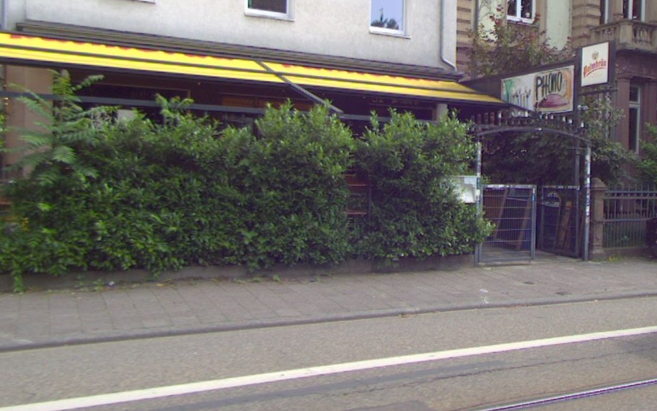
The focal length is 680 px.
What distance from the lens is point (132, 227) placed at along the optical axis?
983cm

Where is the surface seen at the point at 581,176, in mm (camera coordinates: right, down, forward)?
(5030, -551, 12954)

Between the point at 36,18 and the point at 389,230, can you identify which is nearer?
the point at 389,230

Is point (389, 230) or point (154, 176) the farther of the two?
point (389, 230)

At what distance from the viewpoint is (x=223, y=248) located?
10455 mm

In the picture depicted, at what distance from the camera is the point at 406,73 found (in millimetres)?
16975

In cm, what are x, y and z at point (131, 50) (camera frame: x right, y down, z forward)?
(-385, -298, 1427)

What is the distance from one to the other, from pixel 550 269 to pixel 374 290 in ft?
12.4

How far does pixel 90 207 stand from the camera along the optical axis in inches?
381

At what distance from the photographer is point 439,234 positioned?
1152cm

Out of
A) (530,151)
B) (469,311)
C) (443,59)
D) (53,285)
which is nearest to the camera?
(469,311)

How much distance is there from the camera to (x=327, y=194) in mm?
10824

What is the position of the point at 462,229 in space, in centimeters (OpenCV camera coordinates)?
(235, 40, 1176)

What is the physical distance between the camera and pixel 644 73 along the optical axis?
62.3 ft

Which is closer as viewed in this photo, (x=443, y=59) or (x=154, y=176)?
(x=154, y=176)

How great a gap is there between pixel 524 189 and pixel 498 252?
183 centimetres

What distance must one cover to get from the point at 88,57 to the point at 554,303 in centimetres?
896

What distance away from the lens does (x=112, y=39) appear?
576 inches

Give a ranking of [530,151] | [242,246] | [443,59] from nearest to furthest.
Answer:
1. [242,246]
2. [530,151]
3. [443,59]

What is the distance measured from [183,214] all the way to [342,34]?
857cm

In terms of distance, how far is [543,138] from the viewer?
46.5ft

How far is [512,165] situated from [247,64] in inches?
251

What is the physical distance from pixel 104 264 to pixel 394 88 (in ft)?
22.5
